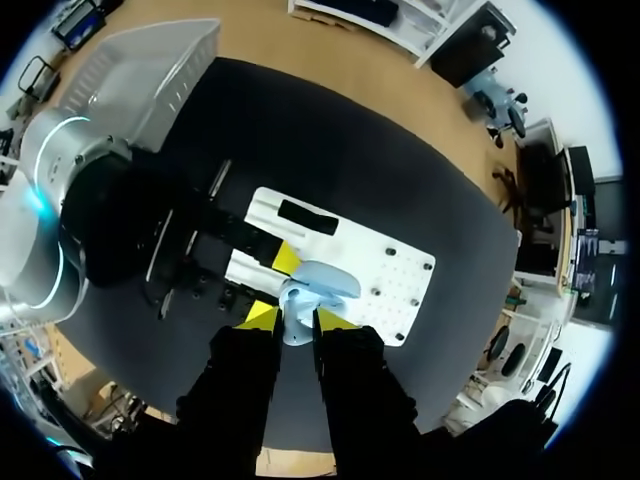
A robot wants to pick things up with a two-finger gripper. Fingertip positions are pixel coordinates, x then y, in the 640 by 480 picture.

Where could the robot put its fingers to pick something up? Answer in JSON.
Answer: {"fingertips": [[298, 234], [311, 202]]}

